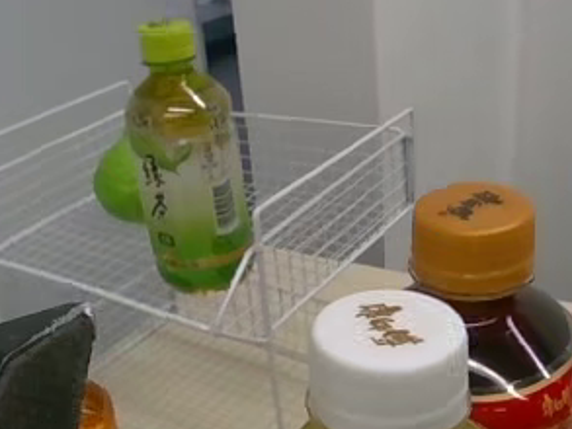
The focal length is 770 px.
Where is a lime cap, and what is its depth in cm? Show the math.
Position in the image: (166, 41)
Opposite edges: (140, 45), (194, 38)
Span in pixels = √((194 - 140)² + (45 - 38)²) = 54 px
Real span ≈ 3.0 cm
Depth = focal length × real span / span in pixels = 770 × 3.0 / 54 = 42.8 cm
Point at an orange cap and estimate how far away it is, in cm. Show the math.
Position in the image: (471, 227)
Opposite edges: (412, 235), (533, 243)
Span in pixels = √((533 - 412)² + (243 - 235)²) = 121 px
Real span ≈ 2.9 cm
Depth = focal length × real span / span in pixels = 770 × 2.9 / 121 = 18.5 cm
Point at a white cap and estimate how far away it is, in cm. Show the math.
Position in the image: (389, 350)
Opposite edges: (311, 368), (467, 368)
Span in pixels = 467 - 311 = 156 px
Real span ≈ 2.8 cm
Depth = focal length × real span / span in pixels = 770 × 2.8 / 156 = 13.8 cm
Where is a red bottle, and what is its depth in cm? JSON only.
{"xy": [531, 363], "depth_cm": 18.4}
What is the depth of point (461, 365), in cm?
13.3
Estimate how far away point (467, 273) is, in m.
0.182
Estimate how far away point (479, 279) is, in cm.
18.2
